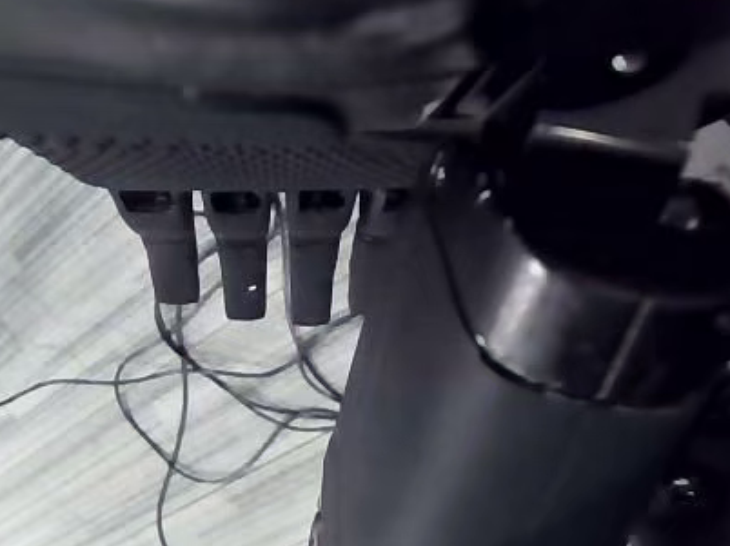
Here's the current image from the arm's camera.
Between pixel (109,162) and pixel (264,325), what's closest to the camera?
Pixel (109,162)
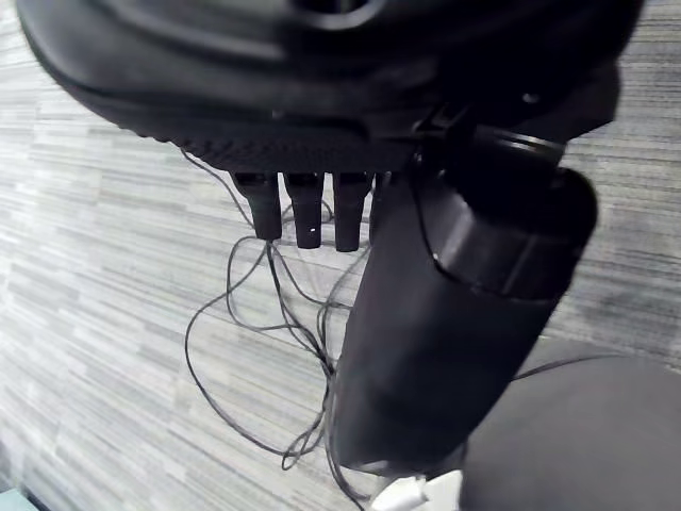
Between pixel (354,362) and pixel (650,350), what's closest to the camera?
Pixel (354,362)
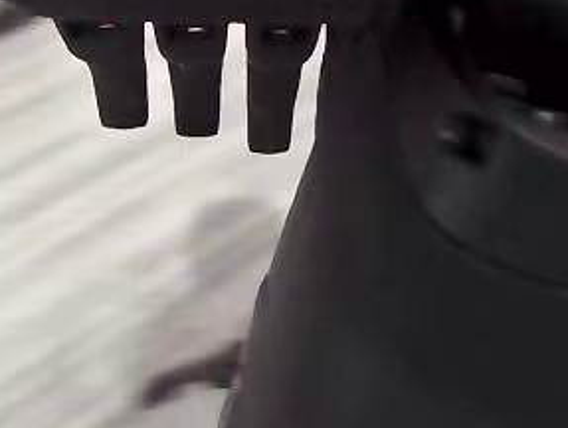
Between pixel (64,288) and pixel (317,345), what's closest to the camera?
Pixel (317,345)
